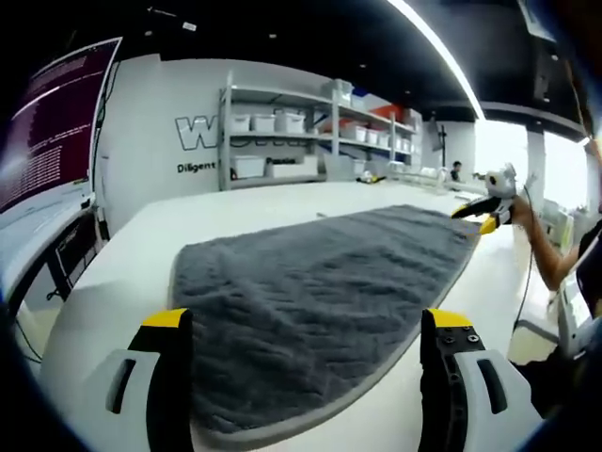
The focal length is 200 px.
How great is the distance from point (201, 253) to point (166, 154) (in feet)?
8.292

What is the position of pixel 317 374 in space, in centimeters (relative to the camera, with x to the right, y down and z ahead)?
(0.9, 10.6, 11.4)

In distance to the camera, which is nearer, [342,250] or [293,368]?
[293,368]

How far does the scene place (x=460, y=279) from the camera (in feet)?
0.708

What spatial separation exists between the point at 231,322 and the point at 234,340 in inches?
0.88

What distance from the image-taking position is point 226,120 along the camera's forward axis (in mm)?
1788

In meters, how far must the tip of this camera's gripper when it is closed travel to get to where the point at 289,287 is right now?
0.100

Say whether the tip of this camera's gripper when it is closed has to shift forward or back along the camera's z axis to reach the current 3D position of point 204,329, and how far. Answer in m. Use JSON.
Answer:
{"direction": "forward", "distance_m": 0.023}

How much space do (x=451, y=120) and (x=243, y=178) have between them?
6.308m

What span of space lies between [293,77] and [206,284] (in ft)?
11.625

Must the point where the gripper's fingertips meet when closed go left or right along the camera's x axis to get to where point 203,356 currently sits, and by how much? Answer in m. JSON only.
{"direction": "left", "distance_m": 0.079}

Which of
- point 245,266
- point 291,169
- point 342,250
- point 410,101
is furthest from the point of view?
point 410,101

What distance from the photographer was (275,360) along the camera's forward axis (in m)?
0.125

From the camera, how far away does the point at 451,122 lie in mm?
4285

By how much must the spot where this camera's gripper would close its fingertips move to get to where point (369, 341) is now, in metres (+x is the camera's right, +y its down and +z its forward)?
(0.056, 0.047, 0.018)

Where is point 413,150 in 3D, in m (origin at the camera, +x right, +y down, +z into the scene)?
(2.607, -1.802, 4.077)

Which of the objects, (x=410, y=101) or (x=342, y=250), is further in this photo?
(x=410, y=101)

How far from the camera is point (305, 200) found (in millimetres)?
748

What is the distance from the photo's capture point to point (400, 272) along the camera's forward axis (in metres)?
0.245

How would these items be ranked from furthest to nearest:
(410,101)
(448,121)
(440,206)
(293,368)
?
(448,121), (410,101), (440,206), (293,368)

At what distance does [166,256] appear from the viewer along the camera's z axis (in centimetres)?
28.4

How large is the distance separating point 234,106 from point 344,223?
273.7 cm

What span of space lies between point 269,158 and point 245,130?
0.772 metres

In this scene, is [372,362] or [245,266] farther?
[245,266]

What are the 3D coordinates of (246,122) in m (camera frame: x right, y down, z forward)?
(-0.698, -1.222, 2.104)

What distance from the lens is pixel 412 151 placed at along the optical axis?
3.949 m

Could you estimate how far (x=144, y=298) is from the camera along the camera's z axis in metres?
0.174
